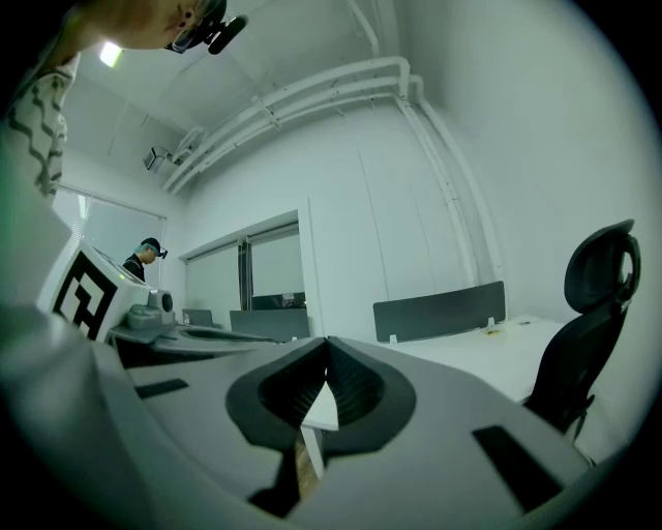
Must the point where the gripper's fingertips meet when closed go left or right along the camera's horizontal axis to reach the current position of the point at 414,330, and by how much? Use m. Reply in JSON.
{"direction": "right", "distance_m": 0.480}

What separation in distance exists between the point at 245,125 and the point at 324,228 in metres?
1.571

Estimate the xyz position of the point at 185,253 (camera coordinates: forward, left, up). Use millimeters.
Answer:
(1772, 2031, 142)

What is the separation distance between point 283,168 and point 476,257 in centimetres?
170.2

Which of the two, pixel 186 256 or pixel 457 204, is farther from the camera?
pixel 186 256

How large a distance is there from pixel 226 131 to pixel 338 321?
6.891ft

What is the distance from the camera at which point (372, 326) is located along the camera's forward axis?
37.44 inches

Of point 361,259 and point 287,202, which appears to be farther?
point 287,202

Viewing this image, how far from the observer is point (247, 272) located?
152.0 centimetres

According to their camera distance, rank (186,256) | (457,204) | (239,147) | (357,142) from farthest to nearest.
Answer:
(186,256)
(239,147)
(357,142)
(457,204)

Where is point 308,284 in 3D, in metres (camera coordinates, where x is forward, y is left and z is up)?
(1.111, 0.146, -0.151)

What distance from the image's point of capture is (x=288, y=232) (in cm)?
144.5

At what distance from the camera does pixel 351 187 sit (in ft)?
3.635

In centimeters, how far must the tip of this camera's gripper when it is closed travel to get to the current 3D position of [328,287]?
97.7

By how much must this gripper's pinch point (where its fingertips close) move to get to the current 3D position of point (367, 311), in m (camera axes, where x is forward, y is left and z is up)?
(0.869, -0.255, -0.256)

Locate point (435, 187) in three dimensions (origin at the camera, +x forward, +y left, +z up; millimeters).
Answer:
(916, -746, 526)

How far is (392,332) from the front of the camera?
812mm

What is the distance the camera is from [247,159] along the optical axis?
155.8 centimetres

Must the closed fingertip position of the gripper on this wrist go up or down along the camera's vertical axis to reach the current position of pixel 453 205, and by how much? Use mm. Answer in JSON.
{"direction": "up", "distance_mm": 417}

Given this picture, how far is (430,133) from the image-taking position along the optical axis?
0.942m

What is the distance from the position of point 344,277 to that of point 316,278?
0.206 m

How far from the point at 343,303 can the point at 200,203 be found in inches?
93.28

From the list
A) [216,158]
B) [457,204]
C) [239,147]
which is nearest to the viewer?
[457,204]

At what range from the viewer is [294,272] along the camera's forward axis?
1.379 meters

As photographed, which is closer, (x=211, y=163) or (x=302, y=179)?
(x=302, y=179)

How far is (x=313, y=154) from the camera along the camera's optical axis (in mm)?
1254

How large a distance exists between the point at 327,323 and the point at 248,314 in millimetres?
651
